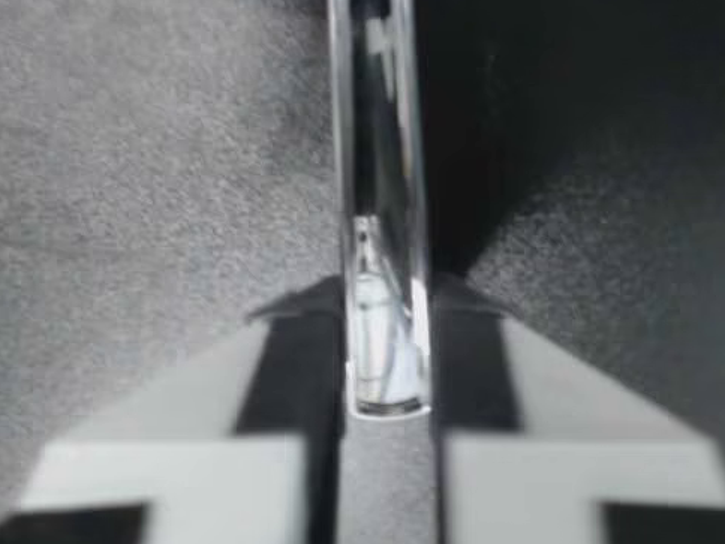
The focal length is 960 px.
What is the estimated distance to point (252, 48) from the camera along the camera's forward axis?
0.153m

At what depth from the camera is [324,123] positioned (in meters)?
0.157

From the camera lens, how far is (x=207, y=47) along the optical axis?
0.506 feet

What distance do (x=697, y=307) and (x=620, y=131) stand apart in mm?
35

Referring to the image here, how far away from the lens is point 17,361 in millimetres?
201

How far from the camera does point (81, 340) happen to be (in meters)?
0.194

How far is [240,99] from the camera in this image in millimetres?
158

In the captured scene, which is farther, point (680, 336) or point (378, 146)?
point (680, 336)

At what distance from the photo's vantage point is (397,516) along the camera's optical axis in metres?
0.202

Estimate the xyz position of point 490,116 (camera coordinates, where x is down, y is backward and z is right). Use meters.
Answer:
(-0.025, -0.151, 0.020)

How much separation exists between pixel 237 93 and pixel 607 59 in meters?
0.059

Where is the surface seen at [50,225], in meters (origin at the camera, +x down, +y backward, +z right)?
(-0.009, -0.180, -0.058)

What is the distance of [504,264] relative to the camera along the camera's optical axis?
16.4 centimetres

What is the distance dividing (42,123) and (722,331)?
123mm

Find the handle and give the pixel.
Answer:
[385,237]

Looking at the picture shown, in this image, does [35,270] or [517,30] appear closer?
[517,30]

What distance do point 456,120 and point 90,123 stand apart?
63 mm
